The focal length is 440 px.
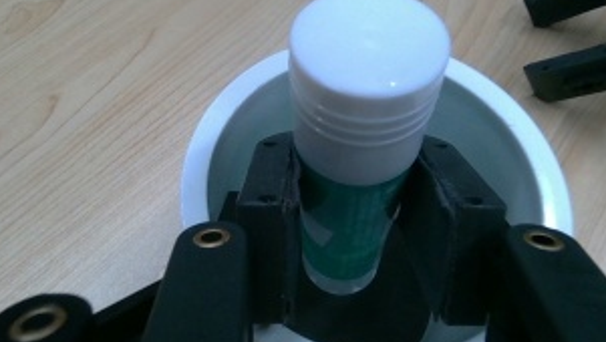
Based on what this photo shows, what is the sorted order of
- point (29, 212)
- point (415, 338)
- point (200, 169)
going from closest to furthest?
1. point (200, 169)
2. point (415, 338)
3. point (29, 212)

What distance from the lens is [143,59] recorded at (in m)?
0.234

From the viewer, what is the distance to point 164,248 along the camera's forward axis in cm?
18.5

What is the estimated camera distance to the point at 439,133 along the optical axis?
0.123m

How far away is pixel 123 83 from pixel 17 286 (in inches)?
4.19

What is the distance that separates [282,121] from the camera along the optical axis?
0.105 m

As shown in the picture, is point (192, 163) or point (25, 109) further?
point (25, 109)

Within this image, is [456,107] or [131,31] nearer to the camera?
[456,107]

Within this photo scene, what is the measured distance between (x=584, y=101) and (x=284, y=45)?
0.165 m

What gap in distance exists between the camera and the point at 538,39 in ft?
0.826

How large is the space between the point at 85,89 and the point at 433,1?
209mm

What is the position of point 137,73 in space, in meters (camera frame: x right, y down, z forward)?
(-0.088, -0.052, 0.229)

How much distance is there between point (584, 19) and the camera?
0.262 m

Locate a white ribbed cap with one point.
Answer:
(367, 93)

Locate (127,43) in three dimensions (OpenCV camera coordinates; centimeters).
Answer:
(-9.8, -7.2, 23.9)

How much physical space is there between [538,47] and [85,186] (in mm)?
254

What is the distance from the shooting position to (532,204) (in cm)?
9.9

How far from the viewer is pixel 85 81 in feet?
0.739
